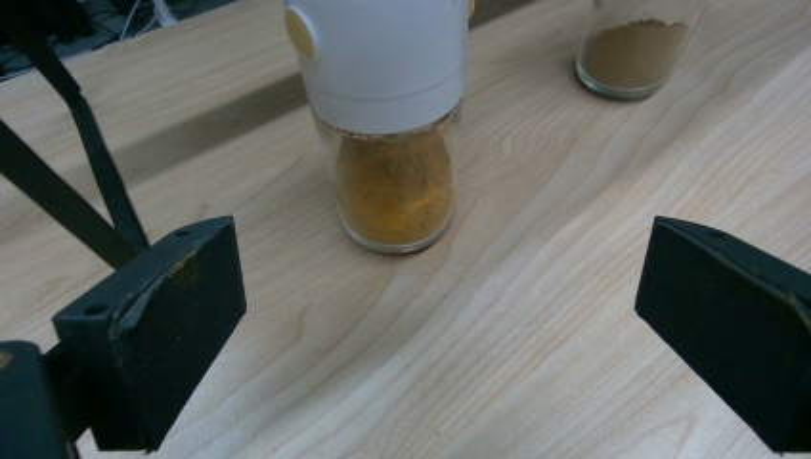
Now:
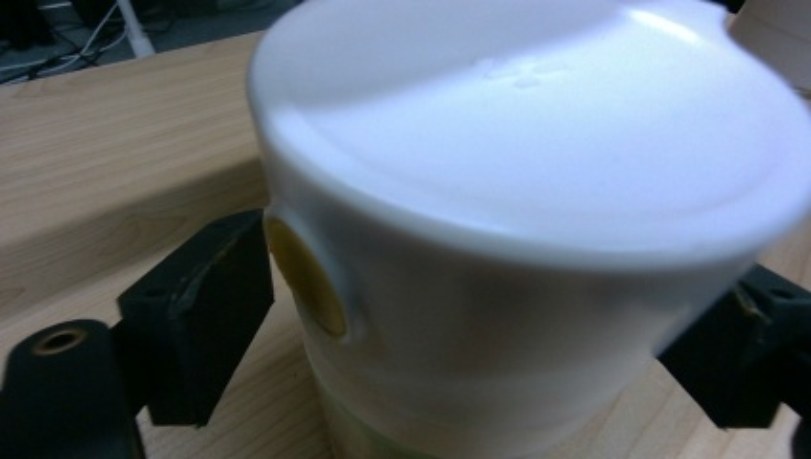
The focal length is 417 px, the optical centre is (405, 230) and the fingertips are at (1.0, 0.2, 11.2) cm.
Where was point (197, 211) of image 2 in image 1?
[245, 115]
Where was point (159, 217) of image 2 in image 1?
[221, 121]
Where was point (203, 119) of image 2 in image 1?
[241, 60]
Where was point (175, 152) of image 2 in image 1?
[224, 83]
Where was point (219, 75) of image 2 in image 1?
[250, 24]
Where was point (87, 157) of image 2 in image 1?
[165, 93]
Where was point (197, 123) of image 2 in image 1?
[237, 63]
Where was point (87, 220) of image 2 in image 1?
[175, 128]
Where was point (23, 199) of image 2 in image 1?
[132, 120]
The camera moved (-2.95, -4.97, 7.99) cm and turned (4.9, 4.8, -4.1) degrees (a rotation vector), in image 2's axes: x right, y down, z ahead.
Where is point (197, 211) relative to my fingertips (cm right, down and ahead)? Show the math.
Same point in image 1: (245, 115)
Lens distortion: small
Without the rotation = (245, 115) rotated by (-4.9, -4.8, 4.1) degrees = (215, 137)
Shift in y = 137 − 211 = -74 px
Pixels from centre = 137 − 230 = -93 px
Depth = (focal length × move down − pixels from centre × move ahead) / shift = (417 × (-4.97) − (-93) × 7.99) / (-74) = (-2072.49 − (-743.07)) / (-74) = -1329.42 / (-74) = 18.0 cm
Right of the camera = (x − centre x) × depth / focal length = (197 − 405) × 18.0 / 417 = -9.0 cm
Down from the camera = (y − centre y) × depth / focal length = (211 − 230) × 18.0 / 417 = -0.8 cm
Offset = (right, down, depth) − fingertips = (-9.0, -0.8, 18.0) − (1.0, 0.2, 11.2) = (-10.0, -1.0, 6.8) cm
Between the fingers? no
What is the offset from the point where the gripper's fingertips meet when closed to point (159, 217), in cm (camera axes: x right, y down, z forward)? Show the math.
Same point in image 1: (221, 121)
Lens distortion: small
Without the rotation = (221, 121) rotated by (-4.9, -4.8, 4.1) degrees = (189, 140)
Shift in y = 140 − 217 = -77 px
Pixels from centre = 140 − 230 = -90 px
Depth = (focal length × move down − pixels from centre × move ahead) / shift = (417 × (-4.97) − (-90) × 7.99) / (-77) = (-2072.49 − (-719.1)) / (-77) = -1353.39 / (-77) = 17.6 cm
Right of the camera = (x − centre x) × depth / focal length = (159 − 405) × 17.6 / 417 = -10.4 cm
Down from the camera = (y − centre y) × depth / focal length = (217 − 230) × 17.6 / 417 = -0.5 cm
Offset = (right, down, depth) − fingertips = (-10.4, -0.5, 17.6) − (1.0, 0.2, 11.2) = (-11.4, -0.7, 6.4) cm
Between the fingers? no
